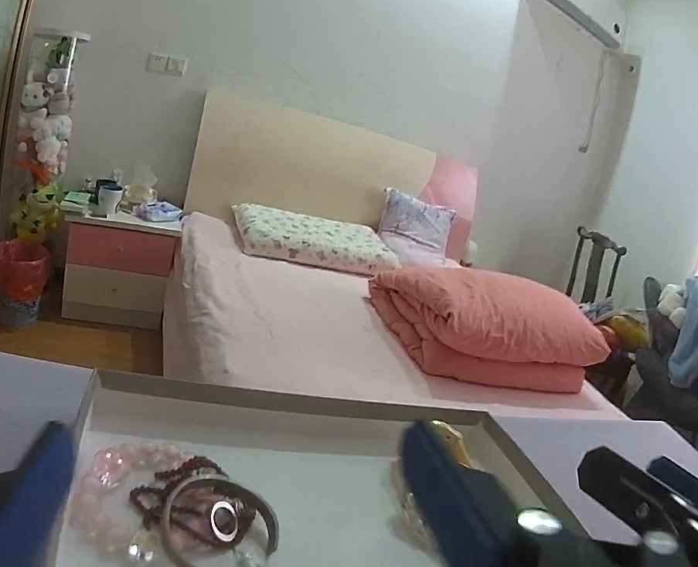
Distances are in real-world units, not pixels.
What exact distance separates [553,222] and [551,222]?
2.2cm

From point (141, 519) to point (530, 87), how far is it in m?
2.922

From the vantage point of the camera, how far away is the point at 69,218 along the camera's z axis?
1.569 metres

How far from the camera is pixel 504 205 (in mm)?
2720

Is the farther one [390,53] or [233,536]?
[390,53]

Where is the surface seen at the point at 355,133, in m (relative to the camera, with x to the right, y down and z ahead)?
(0.049, -0.709, 2.187)

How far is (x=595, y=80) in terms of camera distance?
8.860 ft

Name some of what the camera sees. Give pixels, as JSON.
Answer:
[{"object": "pink bead bracelet", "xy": [105, 480]}, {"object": "dark red bead strand", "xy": [156, 497]}, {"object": "silver metal bangle", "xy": [223, 526]}]

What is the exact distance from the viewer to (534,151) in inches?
105.72

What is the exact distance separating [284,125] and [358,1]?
754 millimetres

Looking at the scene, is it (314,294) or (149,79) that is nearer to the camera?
(314,294)

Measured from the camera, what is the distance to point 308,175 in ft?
7.081

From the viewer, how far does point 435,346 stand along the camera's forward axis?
1282 millimetres

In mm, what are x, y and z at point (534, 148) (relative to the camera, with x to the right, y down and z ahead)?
(1164, -809, 2675)

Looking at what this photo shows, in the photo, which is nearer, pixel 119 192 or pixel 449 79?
pixel 119 192

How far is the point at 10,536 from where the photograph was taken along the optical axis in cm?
6.0

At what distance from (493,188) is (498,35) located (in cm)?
89.4

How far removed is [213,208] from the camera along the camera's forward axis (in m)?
2.041
